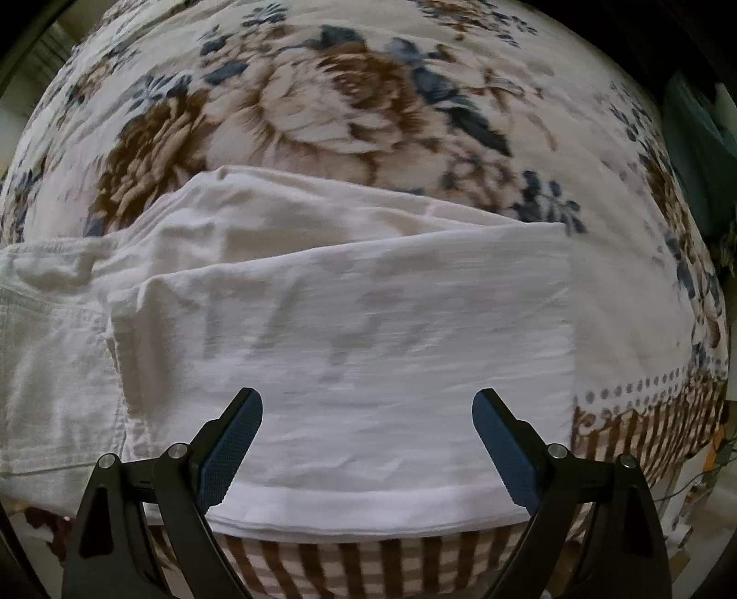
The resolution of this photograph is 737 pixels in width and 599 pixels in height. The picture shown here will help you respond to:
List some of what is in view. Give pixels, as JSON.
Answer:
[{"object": "pants", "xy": [369, 300]}, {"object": "bedspread", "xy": [323, 92]}]

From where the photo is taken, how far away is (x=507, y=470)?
2.97 inches

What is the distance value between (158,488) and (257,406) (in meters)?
0.057

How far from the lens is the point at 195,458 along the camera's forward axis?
6.3 centimetres

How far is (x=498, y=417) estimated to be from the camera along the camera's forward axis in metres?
0.087

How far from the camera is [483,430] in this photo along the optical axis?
98mm

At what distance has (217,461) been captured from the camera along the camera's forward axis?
0.226ft

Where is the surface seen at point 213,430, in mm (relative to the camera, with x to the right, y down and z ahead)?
(-51, 39, 77)

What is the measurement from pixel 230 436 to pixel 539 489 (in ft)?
0.315

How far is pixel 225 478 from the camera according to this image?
0.238 ft

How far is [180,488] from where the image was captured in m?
0.049

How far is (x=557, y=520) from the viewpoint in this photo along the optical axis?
40 mm

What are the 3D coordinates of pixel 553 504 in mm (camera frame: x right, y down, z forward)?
(45, 47, 45)
